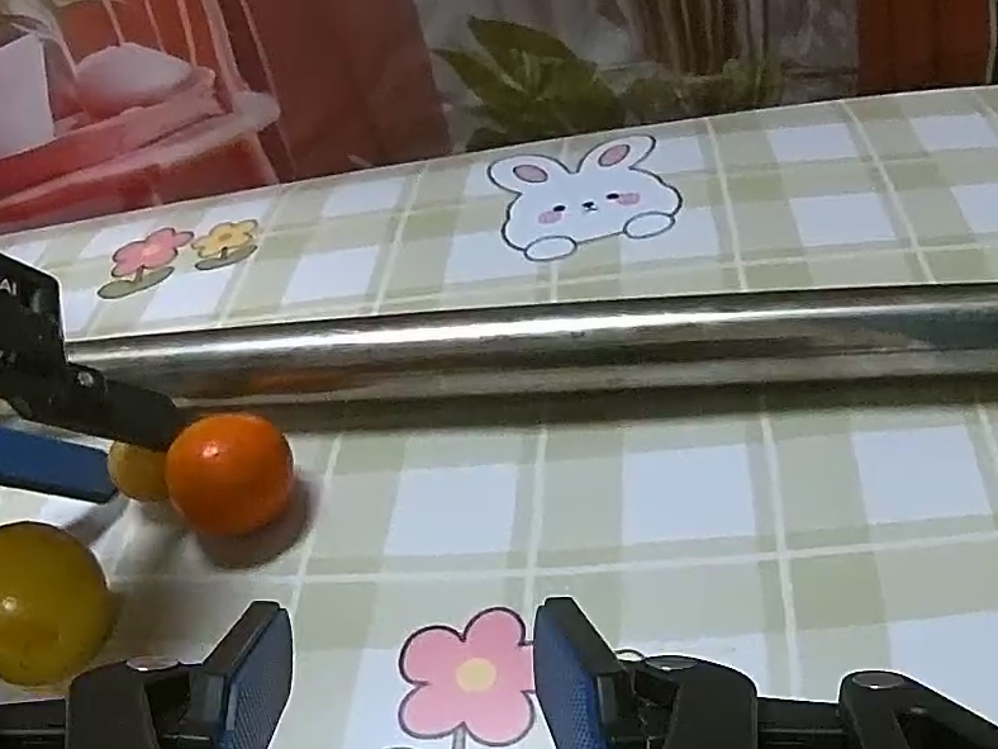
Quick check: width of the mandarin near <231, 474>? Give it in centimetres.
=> 4.0 cm
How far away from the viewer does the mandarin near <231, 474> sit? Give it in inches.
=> 11.0 in
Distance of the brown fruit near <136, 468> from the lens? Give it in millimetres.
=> 295 mm
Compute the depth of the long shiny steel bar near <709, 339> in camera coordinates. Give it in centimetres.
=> 26.7 cm
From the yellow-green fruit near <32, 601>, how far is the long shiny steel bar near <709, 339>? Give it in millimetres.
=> 208 mm
